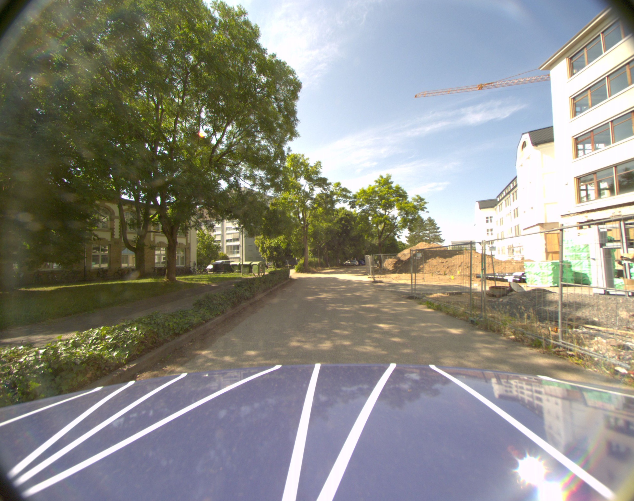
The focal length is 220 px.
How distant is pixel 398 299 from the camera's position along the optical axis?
31.5ft

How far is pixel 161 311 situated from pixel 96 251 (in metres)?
23.8

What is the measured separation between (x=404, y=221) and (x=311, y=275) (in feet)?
37.5

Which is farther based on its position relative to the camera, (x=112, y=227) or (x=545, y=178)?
(x=545, y=178)

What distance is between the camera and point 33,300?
9.14m

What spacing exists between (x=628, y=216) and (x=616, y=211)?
2.50 ft

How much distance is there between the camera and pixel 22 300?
892 centimetres

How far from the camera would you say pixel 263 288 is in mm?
9961

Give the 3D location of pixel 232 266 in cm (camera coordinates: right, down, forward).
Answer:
(-964, 149, 2490)

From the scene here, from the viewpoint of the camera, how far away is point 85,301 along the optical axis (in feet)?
27.8

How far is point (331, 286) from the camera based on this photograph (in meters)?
14.2

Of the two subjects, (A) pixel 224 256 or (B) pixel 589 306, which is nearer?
(B) pixel 589 306

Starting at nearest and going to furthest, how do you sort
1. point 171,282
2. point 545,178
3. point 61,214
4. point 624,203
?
point 61,214 < point 171,282 < point 624,203 < point 545,178

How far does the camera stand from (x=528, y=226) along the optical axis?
115ft

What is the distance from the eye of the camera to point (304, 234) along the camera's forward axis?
2704cm

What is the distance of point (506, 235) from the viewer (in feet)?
194

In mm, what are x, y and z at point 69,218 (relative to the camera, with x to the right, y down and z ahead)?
(-10759, -1493, 9624)

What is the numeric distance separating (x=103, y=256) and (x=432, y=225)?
277 ft

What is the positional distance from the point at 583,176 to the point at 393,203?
16.2 m

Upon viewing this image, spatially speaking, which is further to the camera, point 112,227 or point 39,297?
point 112,227

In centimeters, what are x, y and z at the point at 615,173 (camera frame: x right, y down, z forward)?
(2393, -635, 1790)

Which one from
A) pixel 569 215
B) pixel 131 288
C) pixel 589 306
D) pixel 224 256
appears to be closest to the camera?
pixel 589 306

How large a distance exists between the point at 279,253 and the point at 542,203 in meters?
40.2
